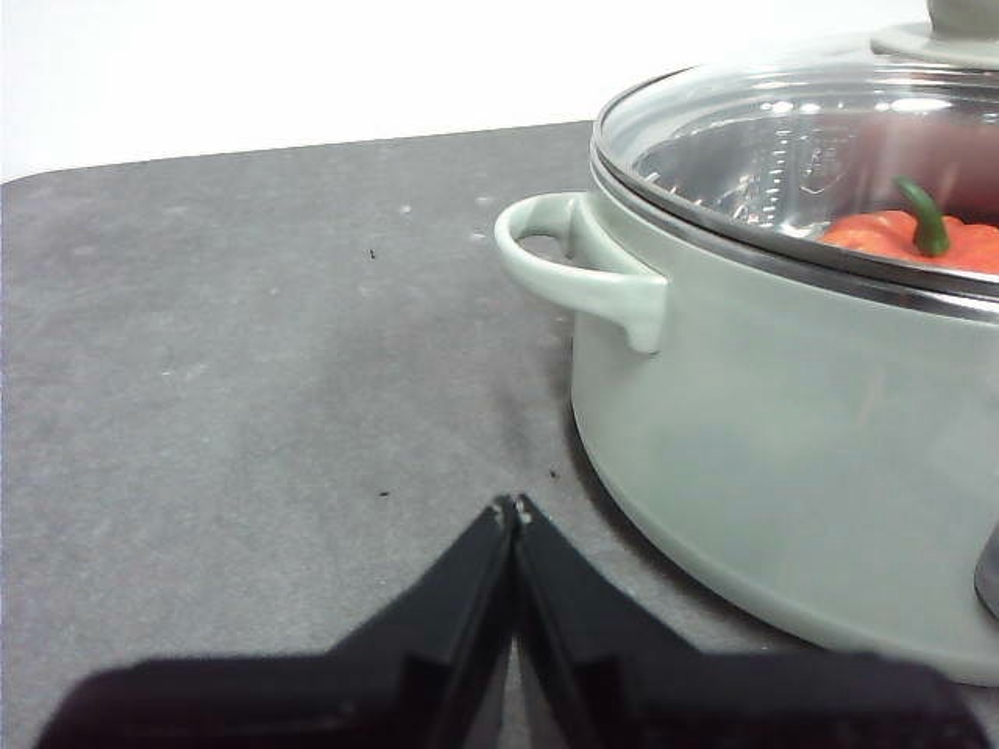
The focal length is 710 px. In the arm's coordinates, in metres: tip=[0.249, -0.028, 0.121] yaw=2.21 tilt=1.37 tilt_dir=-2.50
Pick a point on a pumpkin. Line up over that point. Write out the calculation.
Pumpkin: at (920, 236)
Going straight down, the gripper lands: below the picture
Offset right in the picture ~ 0.137 m
Offset up in the picture ~ 0.130 m
Picture right, in the arm's axes = (cos(yaw), sin(yaw)) = (cos(2.21), sin(2.21)) = (-0.597, 0.803)
Picture up, in the arm's axes = (-sin(yaw), cos(yaw)) = (-0.803, -0.597)
Move = offset right * picture right + offset up * picture up = 0.137 * (-0.597, 0.803) + 0.130 * (-0.803, -0.597) = (-0.186, 0.032) m
Target = tip + move = (0.249, -0.028) + (-0.186, 0.032) = (0.063, 0.004) m
Distance to move = sqrt((-0.186)**2 + 0.032**2) = 0.189 m
Lined up to begin with (within 0.02 m)? 0.189 >= 0.02, so no
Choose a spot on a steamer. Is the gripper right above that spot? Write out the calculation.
Steamer: at (781, 454)
Going straight down, the gripper lands: below the picture
Offset right in the picture ~ 0.070 m
Offset up in the picture ~ 0.049 m
Picture right, in the arm's axes = (cos(yaw), sin(yaw)) = (cos(2.21), sin(2.21)) = (-0.597, 0.803)
Picture up, in the arm's axes = (-sin(yaw), cos(yaw)) = (-0.803, -0.597)
Move = offset right * picture right + offset up * picture up = 0.070 * (-0.597, 0.803) + 0.049 * (-0.803, -0.597) = (-0.081, 0.027) m
Target = tip + move = (0.249, -0.028) + (-0.081, 0.027) = (0.168, -0.001) m
Distance to move = sqrt((-0.081)**2 + 0.027**2) = 0.085 m
Lined up (within 0.02 m)? 0.085 >= 0.02, so no
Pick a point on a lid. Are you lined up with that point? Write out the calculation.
Lid: at (814, 141)
Going straight down, the gripper lands: below the picture
Offset right in the picture ~ 0.138 m
Offset up in the picture ~ 0.230 m
Picture right, in the arm's axes = (cos(yaw), sin(yaw)) = (cos(2.21), sin(2.21)) = (-0.597, 0.803)
Picture up, in the arm's axes = (-sin(yaw), cos(yaw)) = (-0.803, -0.597)
Move = offset right * picture right + offset up * picture up = 0.138 * (-0.597, 0.803) + 0.230 * (-0.803, -0.597) = (-0.267, -0.026) m
Target = tip + move = (0.249, -0.028) + (-0.267, -0.026) = (-0.018, -0.054) m
Distance to move = sqrt((-0.267)**2 + (-0.026)**2) = 0.268 m
Lined up (within 0.02 m)? 0.268 >= 0.02, so no
